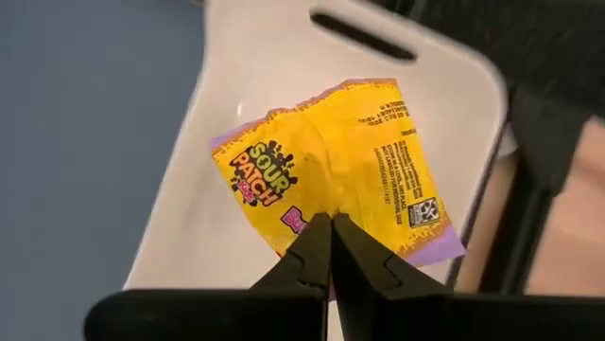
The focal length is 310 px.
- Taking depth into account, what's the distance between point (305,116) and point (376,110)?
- Somewhere around 2.7 cm.
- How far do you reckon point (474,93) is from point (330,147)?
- About 7.9 cm, straight-line.
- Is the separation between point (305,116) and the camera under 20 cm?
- yes
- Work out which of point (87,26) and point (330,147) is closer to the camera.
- It's point (330,147).
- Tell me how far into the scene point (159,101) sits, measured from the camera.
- Approximately 18.9 cm.
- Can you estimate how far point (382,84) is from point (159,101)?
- I'd say 14.0 cm.
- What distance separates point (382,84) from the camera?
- I'd estimate 11.8 cm.
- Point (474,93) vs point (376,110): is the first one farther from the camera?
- yes
